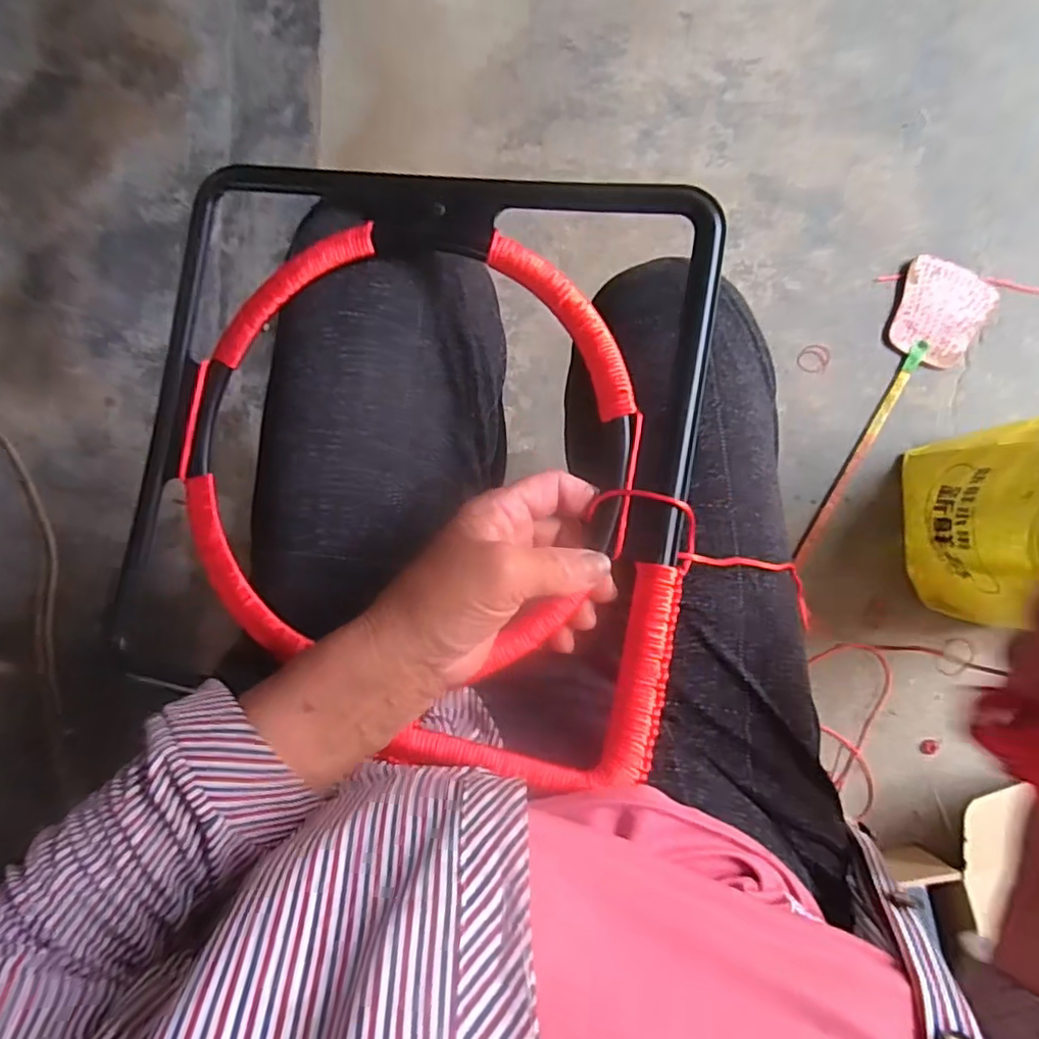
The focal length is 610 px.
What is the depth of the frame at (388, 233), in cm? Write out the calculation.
Edges: (416, 175), (416, 763)
True size ≈ 33.9 cm
Apparent size = 763 - 175 = 588 px
Distance from the camera = focal length × true size / apparent size = 610 × 33.9 / 588 = 35.2 cm
